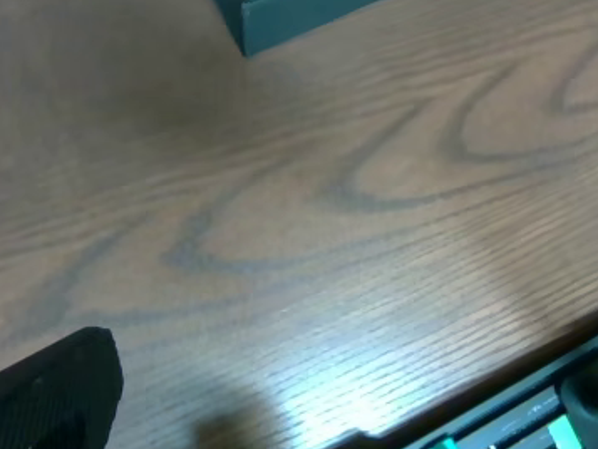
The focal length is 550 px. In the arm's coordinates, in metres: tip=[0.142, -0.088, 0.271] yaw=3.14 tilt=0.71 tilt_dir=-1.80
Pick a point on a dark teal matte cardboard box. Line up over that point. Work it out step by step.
Dark teal matte cardboard box: pixel (268, 17)
Going straight down, the gripper lands at: (282, 313)
Gap right in the picture ~ -0.019 m
Gap up in the picture ~ 0.190 m
Picture right, in the arm's axes = (cos(yaw), sin(yaw)) = (cos(3.14), sin(3.14)) = (-1.000, 0.002)
Picture up, in the arm's axes = (-sin(yaw), cos(yaw)) = (-0.002, -1.000)
Move = gap right * picture right + gap up * picture up = -0.019 * (-1.000, 0.002) + 0.190 * (-0.002, -1.000) = (0.019, -0.190) m
New position = tip + move = (0.142, -0.088) + (0.019, -0.190) = (0.161, -0.278) m
Distance to move = sqrt(0.019**2 + (-0.190)**2) = 0.191 m
Lined up already (within 0.02 m)? 0.191 >= 0.02, so no
